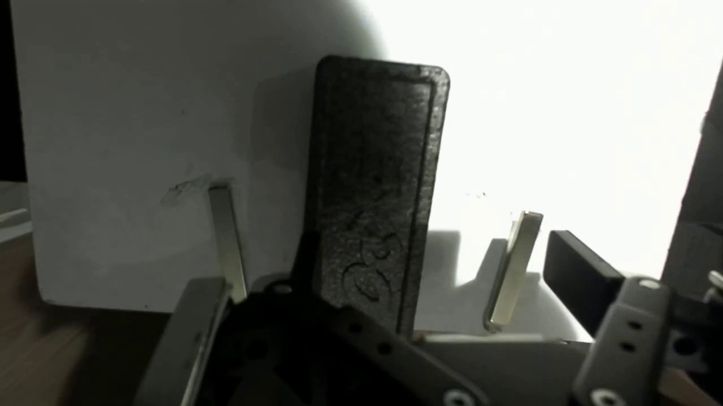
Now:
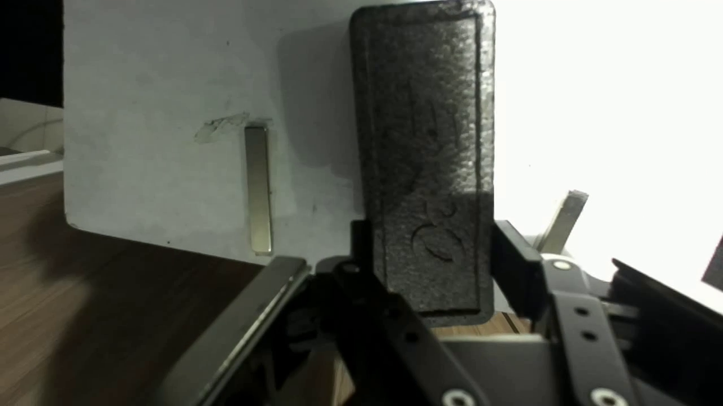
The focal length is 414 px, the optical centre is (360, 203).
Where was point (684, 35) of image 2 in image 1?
[607, 62]
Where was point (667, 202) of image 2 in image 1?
[616, 216]
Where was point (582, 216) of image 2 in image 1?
[539, 237]
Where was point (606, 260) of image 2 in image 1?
hidden
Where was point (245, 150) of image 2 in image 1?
[211, 210]
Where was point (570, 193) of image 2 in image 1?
[525, 215]
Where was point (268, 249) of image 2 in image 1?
hidden
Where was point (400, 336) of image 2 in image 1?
on the gripper
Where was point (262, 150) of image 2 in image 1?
[227, 208]
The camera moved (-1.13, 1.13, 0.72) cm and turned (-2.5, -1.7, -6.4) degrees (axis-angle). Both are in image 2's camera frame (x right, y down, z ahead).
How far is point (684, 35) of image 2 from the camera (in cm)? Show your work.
In image 1: (607, 62)
Lens distortion: small
Corrected for the turn = (607, 62) rotated by (2.5, 1.7, 6.4) degrees = (644, 69)
Shift in x = 644 - 684 = -40 px
Pixels from centre = 644 - 360 = 284 px
Depth = (focal length * move right - pixels from centre * move ahead) / shift = (414 * (-1.13) - 284 * 0.72) / (-40) = (-467.82 - 204.48) / (-40) = -672.3 / (-40) = 16.8 cm
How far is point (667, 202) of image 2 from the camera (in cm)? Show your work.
In image 1: (616, 216)
Lens distortion: small
Corrected for the turn = (616, 216) rotated by (2.5, 1.7, 6.4) degrees = (631, 228)
Shift in x = 631 - 667 = -36 px
Pixels from centre = 631 - 360 = 271 px
Depth = (focal length * move right - pixels from centre * move ahead) / shift = (414 * (-1.13) - 271 * 0.72) / (-36) = (-467.82 - 195.12) / (-36) = -662.94 / (-36) = 18.4 cm
